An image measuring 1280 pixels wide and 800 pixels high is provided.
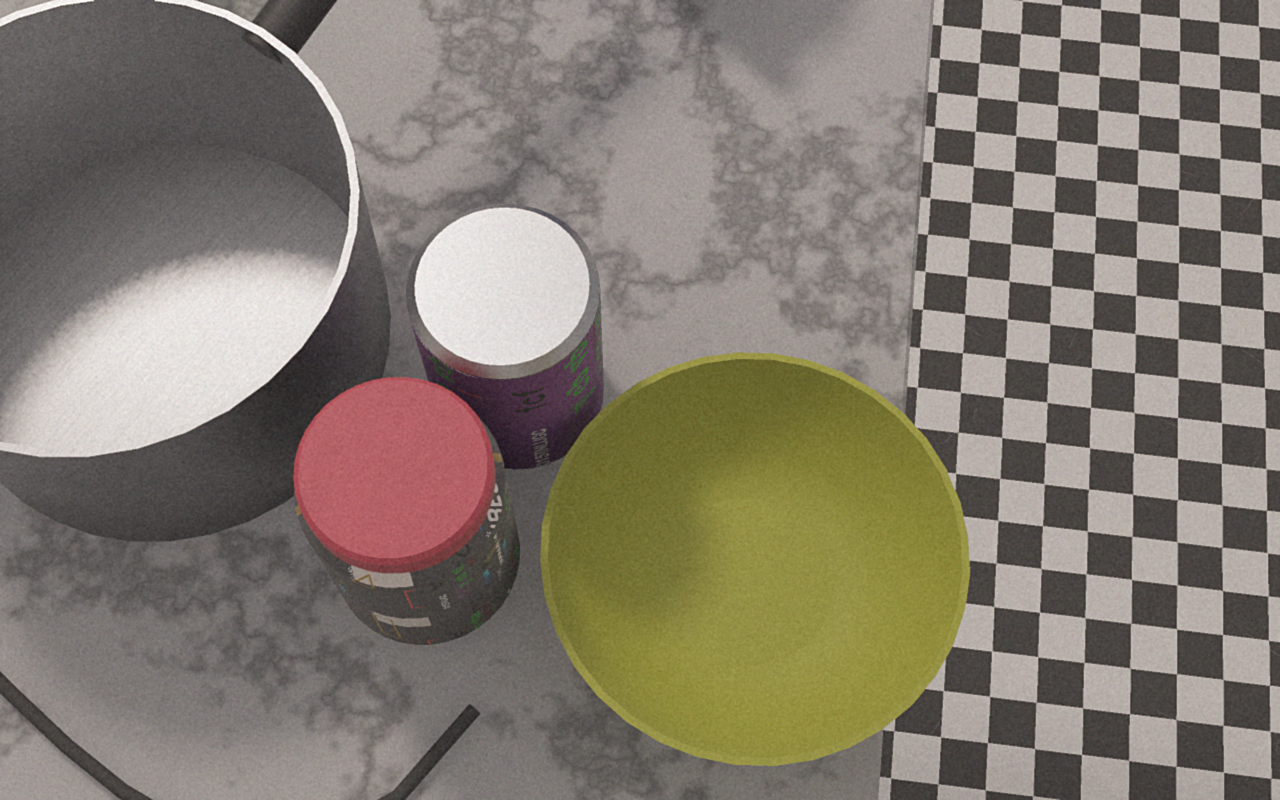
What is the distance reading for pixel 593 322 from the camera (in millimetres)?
629

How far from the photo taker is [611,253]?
757 millimetres

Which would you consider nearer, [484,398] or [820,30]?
[484,398]

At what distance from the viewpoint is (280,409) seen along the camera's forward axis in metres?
0.635

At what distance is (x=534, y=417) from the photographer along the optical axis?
0.660 meters

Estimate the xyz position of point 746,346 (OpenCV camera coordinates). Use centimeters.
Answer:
(4.8, -2.4, 74.0)

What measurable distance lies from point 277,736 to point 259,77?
27.4cm

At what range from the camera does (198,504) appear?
669mm

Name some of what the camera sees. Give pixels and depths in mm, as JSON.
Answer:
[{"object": "jar", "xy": [408, 509], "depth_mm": 590}]

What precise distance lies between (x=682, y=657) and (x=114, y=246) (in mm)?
318

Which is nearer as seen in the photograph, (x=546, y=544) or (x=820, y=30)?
(x=546, y=544)

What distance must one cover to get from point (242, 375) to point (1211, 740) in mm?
1090

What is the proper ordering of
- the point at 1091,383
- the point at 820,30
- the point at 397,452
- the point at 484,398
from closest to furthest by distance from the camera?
the point at 397,452, the point at 484,398, the point at 820,30, the point at 1091,383

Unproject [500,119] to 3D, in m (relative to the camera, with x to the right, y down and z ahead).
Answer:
(-0.066, -0.132, 0.783)

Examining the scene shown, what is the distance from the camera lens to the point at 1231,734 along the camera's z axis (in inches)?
59.37

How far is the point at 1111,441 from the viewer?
161.3 cm

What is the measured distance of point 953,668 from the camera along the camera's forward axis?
1529 millimetres

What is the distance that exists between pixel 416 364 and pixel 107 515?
0.148m
